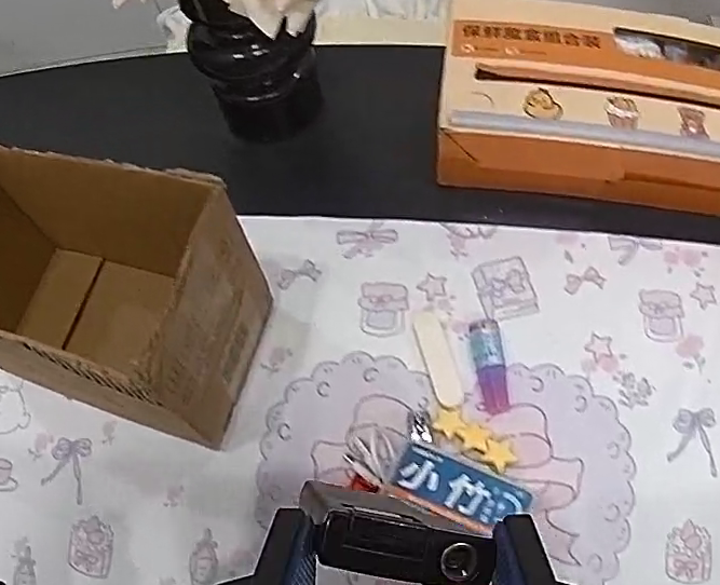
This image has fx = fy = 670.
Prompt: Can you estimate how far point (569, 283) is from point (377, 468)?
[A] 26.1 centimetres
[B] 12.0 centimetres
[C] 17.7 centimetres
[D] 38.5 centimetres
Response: [C]

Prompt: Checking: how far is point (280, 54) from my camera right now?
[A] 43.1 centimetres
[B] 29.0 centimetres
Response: [A]

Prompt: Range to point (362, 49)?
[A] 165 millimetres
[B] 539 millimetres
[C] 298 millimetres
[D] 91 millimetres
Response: [B]

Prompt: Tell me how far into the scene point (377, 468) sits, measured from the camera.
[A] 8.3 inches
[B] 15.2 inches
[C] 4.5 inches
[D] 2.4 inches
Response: [B]

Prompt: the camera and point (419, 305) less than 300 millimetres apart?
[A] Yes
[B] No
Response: [B]

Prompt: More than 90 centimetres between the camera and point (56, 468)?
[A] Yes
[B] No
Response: [B]

